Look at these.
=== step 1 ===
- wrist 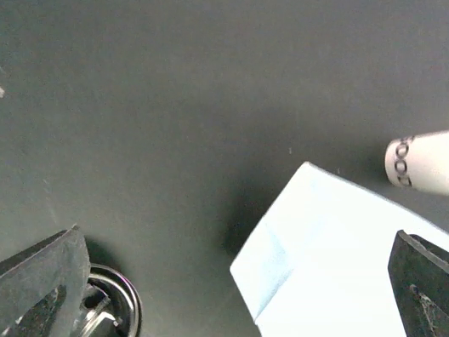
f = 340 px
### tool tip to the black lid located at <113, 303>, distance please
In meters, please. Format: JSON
{"answer_m": 0.186}

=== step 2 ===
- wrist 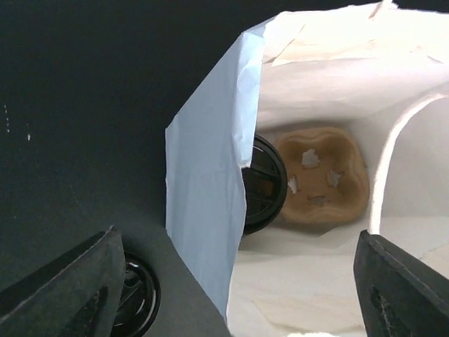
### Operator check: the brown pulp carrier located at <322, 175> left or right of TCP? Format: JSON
{"answer": "right"}

